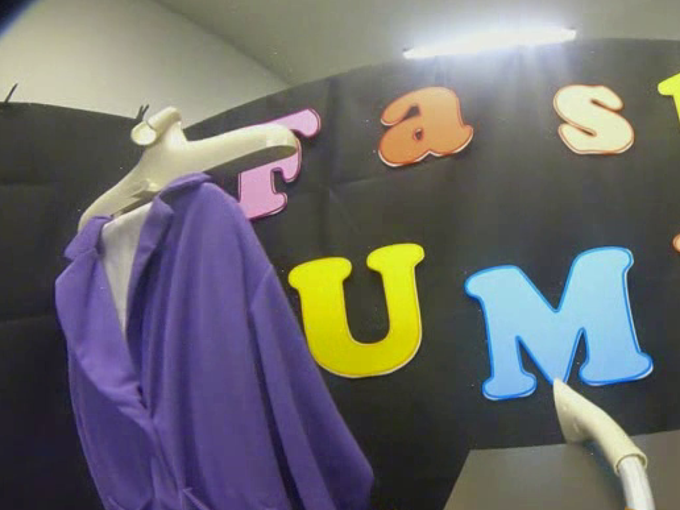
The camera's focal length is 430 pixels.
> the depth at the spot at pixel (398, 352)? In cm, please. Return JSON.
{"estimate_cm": 85.6}
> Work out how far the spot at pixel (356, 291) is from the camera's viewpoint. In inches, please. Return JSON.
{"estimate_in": 36.5}
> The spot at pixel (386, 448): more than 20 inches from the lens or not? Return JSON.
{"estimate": true}
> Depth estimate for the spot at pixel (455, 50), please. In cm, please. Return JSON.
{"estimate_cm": 100.2}
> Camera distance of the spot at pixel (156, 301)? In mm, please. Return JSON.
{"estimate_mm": 403}
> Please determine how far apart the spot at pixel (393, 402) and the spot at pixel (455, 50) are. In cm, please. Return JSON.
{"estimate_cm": 99.5}
